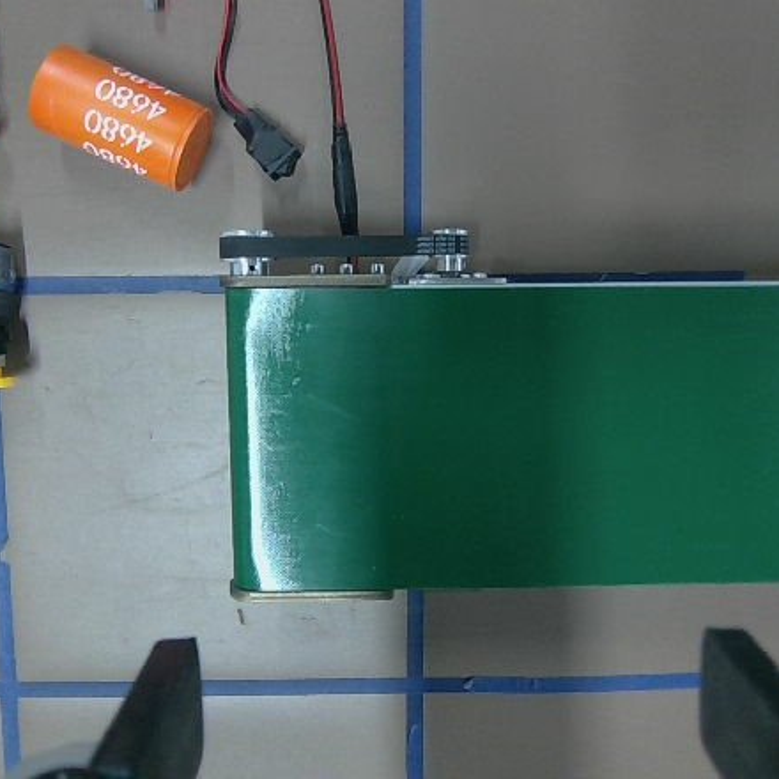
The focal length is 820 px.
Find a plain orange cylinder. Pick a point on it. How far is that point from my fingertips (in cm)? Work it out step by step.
Where the fingertips would meet: at (443, 651), depth ~ 16.0 cm
Plain orange cylinder: at (89, 101), depth ~ 40.2 cm
Forward = object depth - fingertip depth = 40.2 - 16.0 = 24.2 cm
Right of the fingertips ~ -15.5 cm
Down from the fingertips ~ -18.3 cm
Distance = sqrt(forward**2 + right**2 + down**2) = sqrt(24.2**2 + (-15.5)**2 + (-18.3)**2) = 34.1 cm
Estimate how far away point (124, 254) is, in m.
0.454
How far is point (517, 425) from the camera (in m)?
0.396
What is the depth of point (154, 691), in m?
0.125
